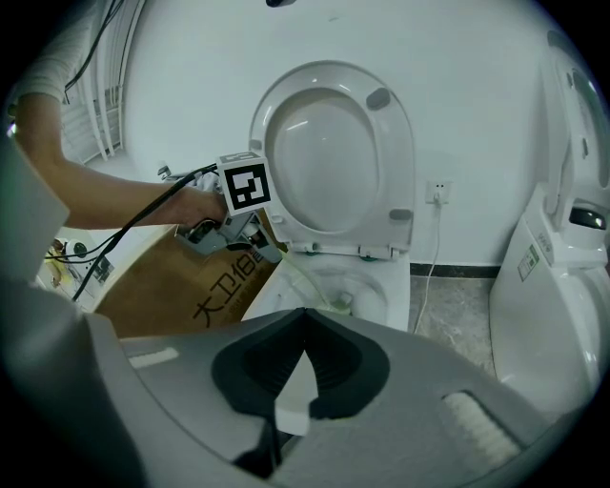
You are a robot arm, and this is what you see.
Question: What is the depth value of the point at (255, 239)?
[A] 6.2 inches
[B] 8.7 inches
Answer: B

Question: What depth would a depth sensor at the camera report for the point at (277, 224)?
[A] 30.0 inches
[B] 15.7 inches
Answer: B

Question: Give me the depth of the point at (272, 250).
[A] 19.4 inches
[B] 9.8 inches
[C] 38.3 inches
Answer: B

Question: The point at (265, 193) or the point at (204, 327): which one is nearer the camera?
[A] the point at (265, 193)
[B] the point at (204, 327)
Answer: A

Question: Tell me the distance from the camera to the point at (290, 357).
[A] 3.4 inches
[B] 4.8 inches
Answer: A

